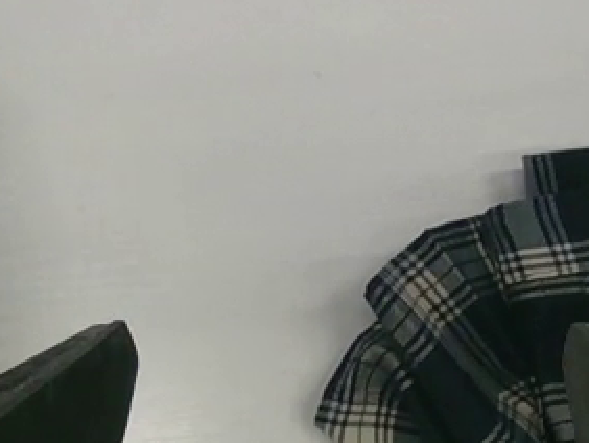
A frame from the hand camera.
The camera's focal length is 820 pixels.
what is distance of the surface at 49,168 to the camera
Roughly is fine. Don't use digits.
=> forty-two centimetres
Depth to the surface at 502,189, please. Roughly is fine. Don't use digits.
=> forty-five centimetres
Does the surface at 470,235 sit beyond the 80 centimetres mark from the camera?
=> no
